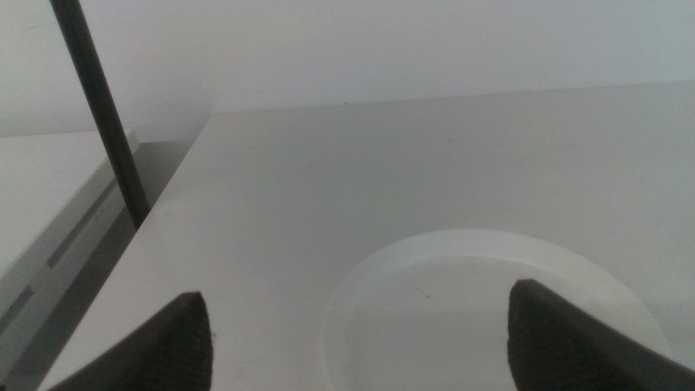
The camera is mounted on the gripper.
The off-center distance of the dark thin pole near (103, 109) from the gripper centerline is 196 mm to the left.
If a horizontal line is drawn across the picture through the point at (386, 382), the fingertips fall above it.
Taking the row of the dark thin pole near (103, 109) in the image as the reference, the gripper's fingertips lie below it.
